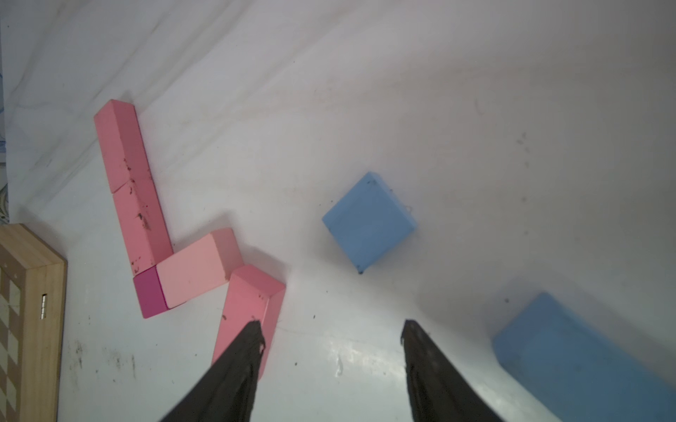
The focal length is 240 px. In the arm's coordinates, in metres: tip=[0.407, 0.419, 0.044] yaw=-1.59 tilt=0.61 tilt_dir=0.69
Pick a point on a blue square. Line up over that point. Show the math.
Blue square: pixel (370, 221)
Where the gripper would land: (353, 308)
Offset right in the image ~ 0.012 m
Offset up in the image ~ 0.043 m
Image right, in the arm's axes = (cos(yaw), sin(yaw)) = (cos(-1.59), sin(-1.59)) = (-0.019, -1.000)
Image up, in the arm's axes = (-sin(yaw), cos(yaw)) = (1.000, -0.019)
Move = offset right * image right + offset up * image up = 0.012 * (-0.019, -1.000) + 0.043 * (1.000, -0.019) = (0.043, -0.013) m
New position = tip + move = (0.407, 0.419) + (0.043, -0.013) = (0.450, 0.406) m
Distance to move = sqrt(0.043**2 + (-0.013)**2) = 0.045 m
Lined up already (within 0.02 m)? 0.045 >= 0.02, so no
